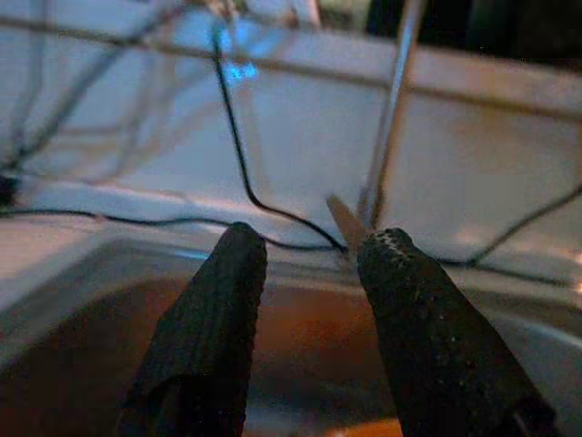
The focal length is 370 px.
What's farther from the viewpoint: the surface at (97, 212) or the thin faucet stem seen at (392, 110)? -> the surface at (97, 212)
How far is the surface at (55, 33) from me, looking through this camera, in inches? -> 14.3 in
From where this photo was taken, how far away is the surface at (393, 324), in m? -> 0.078 m
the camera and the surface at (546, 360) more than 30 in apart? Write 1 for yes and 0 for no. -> 0
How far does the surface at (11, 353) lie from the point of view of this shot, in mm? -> 207 mm
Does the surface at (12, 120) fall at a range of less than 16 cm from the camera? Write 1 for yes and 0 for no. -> 0
